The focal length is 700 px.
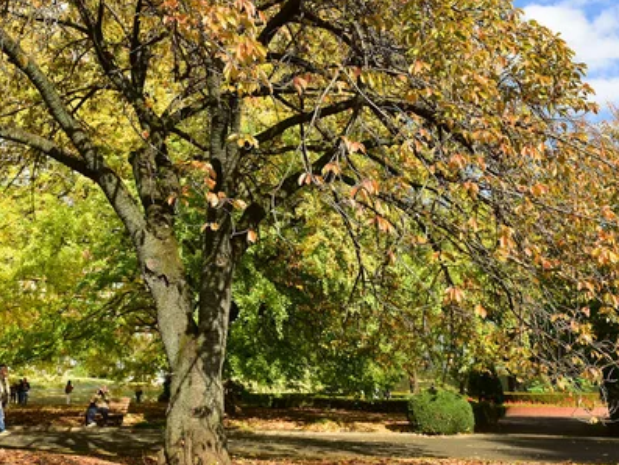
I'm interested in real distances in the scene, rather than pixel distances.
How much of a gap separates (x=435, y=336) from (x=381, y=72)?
6744 mm

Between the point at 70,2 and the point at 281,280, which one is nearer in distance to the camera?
the point at 70,2

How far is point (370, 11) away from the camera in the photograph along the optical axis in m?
7.24

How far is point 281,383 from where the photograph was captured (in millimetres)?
19155

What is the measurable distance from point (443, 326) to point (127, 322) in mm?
10385

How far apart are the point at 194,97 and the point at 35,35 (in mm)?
2545

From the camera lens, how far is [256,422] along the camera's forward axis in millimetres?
21302

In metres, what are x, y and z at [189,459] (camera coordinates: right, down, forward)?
(-1.38, 2.60, 8.08)

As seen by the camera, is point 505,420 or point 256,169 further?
point 505,420

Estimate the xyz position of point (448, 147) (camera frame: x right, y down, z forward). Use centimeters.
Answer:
(136, -83, 681)

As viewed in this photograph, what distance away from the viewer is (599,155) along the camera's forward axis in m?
6.77

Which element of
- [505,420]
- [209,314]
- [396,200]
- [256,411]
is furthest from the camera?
[505,420]

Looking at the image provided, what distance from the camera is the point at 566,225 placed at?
23.5 ft

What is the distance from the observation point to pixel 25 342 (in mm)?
15032

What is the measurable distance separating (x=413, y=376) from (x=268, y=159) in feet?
53.7

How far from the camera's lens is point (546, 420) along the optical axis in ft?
100

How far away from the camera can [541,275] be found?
290 inches

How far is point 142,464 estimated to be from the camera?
9642mm

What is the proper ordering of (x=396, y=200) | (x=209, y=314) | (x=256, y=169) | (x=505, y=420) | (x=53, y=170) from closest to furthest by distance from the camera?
(x=396, y=200)
(x=209, y=314)
(x=256, y=169)
(x=53, y=170)
(x=505, y=420)

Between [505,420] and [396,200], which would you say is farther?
[505,420]

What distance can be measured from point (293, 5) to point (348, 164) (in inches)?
118

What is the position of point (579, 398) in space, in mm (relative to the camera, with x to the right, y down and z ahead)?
(2617, 1608, 6845)

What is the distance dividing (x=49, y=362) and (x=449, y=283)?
13.0m
